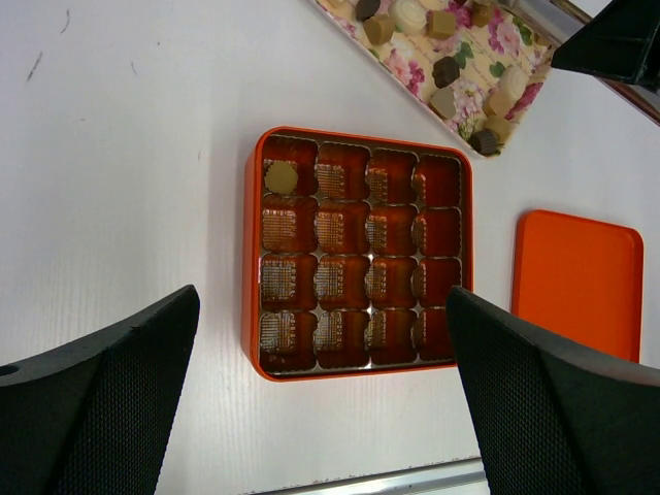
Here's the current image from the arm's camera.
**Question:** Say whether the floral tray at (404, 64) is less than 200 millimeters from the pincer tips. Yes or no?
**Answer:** no

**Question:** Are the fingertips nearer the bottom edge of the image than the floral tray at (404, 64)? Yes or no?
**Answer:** Yes.

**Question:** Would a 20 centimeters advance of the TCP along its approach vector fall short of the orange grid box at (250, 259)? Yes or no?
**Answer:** no

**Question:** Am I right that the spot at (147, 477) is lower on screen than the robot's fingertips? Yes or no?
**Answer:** Yes.

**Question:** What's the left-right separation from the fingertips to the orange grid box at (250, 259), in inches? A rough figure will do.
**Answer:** 2 inches left.

